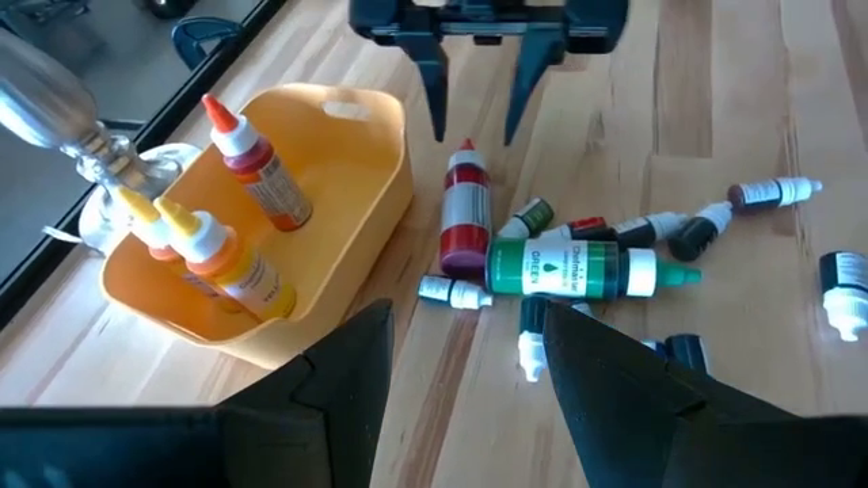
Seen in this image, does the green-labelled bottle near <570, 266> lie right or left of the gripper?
right
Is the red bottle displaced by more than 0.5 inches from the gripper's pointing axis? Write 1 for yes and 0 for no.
1
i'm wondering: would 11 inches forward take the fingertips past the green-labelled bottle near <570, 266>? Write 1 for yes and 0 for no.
1
